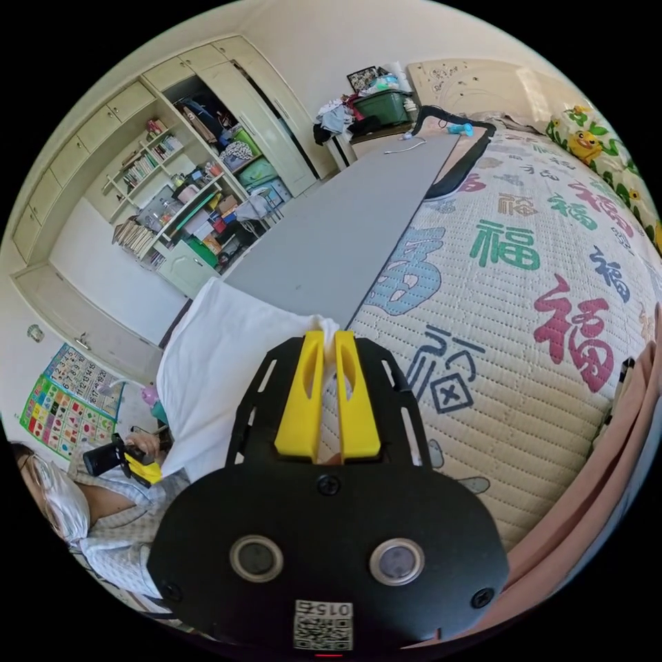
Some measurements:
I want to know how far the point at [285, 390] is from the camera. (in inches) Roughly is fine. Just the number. 3
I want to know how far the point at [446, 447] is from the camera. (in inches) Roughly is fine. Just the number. 5
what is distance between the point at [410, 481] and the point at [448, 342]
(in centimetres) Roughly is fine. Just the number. 14
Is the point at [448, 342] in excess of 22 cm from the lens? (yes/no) No
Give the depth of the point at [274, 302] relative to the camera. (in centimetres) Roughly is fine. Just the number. 29
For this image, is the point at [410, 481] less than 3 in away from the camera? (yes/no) Yes
